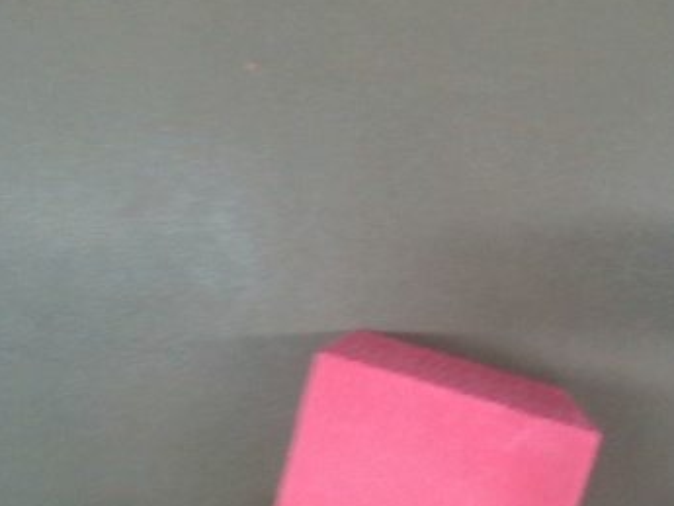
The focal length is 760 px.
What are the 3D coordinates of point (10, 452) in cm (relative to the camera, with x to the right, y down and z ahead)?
(-9.4, 5.8, 22.6)

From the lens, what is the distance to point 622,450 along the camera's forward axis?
0.652ft

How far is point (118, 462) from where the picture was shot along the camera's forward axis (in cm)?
22.1

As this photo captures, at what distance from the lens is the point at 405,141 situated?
0.21 metres

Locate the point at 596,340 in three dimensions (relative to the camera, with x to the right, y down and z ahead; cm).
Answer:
(7.1, 2.4, 20.0)

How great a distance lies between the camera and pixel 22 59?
0.742 feet

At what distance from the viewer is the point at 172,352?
0.22 meters

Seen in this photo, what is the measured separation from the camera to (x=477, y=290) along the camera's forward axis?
206 mm

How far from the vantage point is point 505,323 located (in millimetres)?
204

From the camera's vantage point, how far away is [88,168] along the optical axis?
0.22m

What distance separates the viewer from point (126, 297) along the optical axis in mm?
221

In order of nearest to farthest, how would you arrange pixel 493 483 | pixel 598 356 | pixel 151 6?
pixel 493 483
pixel 598 356
pixel 151 6

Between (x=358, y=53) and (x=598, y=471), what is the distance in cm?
13.2

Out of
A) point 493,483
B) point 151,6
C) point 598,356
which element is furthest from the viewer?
point 151,6

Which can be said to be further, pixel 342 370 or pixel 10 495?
pixel 10 495

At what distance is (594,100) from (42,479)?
0.19 metres

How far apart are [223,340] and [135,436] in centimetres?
3.8

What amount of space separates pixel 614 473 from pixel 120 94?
173mm

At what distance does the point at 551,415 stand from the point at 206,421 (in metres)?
0.10

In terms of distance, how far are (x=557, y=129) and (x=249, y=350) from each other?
10.4 cm

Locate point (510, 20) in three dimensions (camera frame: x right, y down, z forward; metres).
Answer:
(0.047, -0.062, 0.206)

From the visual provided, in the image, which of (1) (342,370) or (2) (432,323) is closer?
(1) (342,370)

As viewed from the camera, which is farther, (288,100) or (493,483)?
(288,100)
